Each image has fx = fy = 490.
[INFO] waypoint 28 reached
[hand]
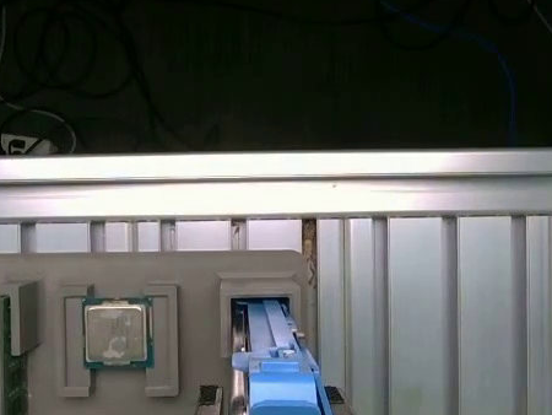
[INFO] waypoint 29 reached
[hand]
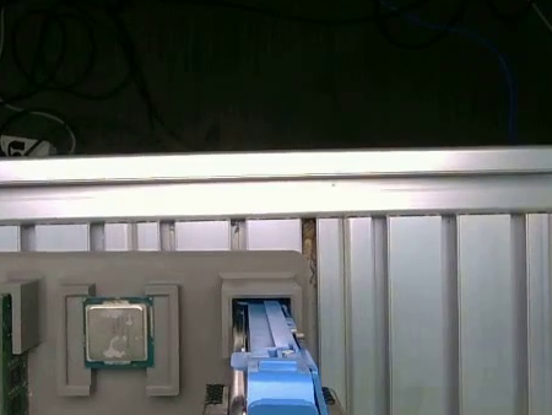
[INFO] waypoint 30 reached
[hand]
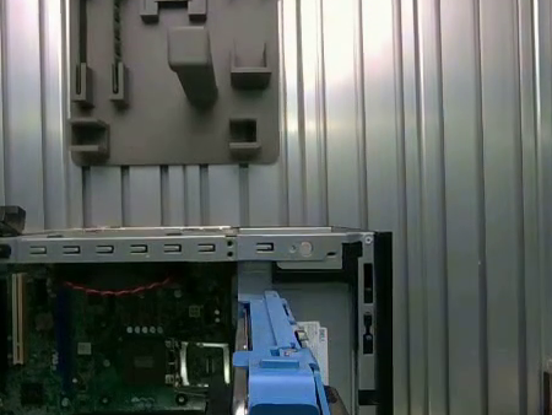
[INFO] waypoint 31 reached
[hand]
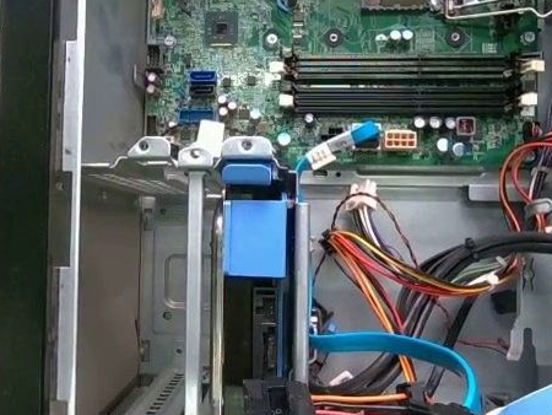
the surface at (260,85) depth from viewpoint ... 313 millimetres
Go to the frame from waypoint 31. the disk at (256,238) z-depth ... 167 millimetres
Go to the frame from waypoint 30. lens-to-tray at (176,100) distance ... 479 millimetres
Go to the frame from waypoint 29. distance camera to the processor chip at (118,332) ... 248 millimetres
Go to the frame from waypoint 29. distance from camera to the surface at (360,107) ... 1130 millimetres
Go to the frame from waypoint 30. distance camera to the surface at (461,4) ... 508 millimetres
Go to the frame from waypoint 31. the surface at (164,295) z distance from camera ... 321 millimetres
